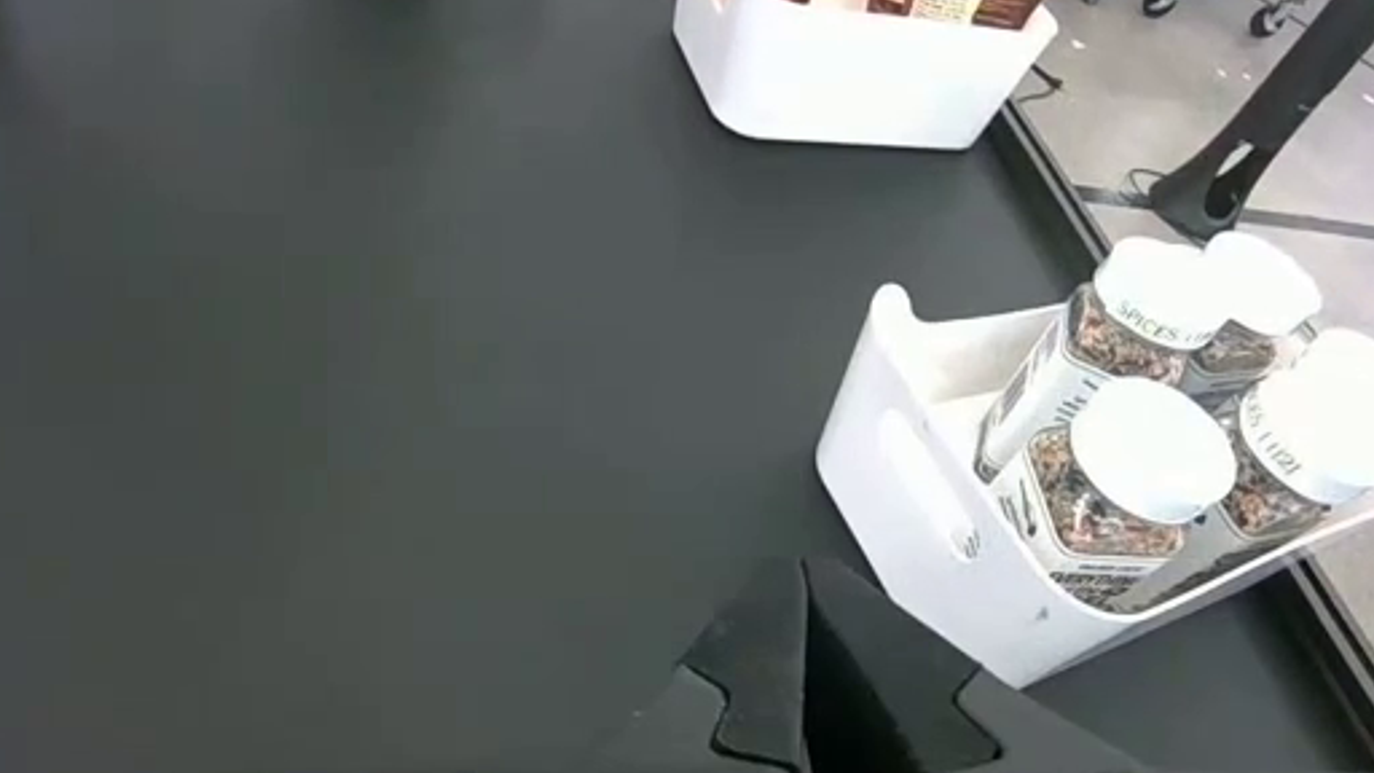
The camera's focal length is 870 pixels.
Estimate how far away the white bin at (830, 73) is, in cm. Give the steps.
True span ≈ 20.6 cm
Edge pixels: (678, 41), (1035, 61)
Apparent span = √((1035 − 678)² + (61 − 41)²) = 358 px
Depth = focal length × true span ÷ apparent span = 870 × 20.6 ÷ 358 = 50.1 cm
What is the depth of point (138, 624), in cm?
25.0
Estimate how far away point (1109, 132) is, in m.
2.42
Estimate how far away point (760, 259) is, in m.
0.43
